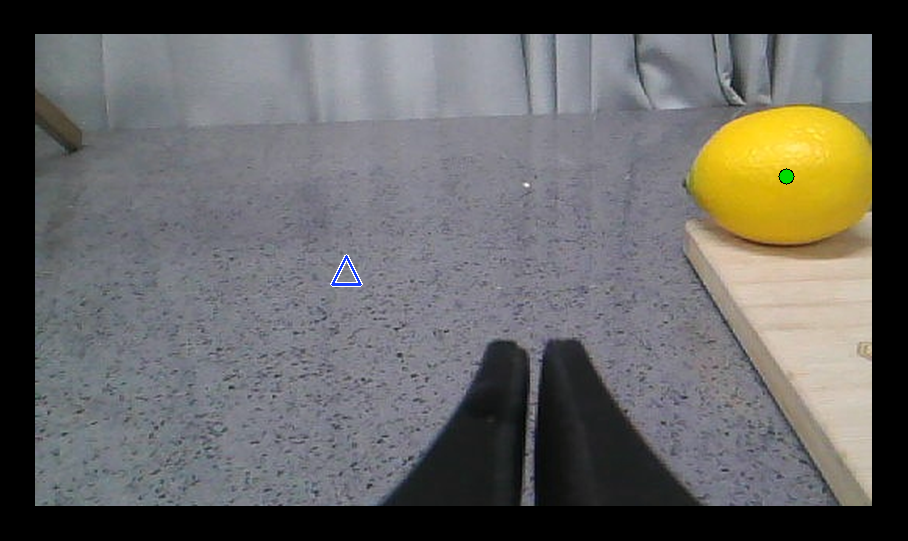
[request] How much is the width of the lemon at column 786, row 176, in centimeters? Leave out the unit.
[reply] 7.4
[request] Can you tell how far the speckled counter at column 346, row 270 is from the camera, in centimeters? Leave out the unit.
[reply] 40.5
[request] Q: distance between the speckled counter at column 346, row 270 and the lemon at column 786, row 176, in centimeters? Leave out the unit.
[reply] 22.6
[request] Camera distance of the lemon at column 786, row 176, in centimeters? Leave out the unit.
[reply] 34.5
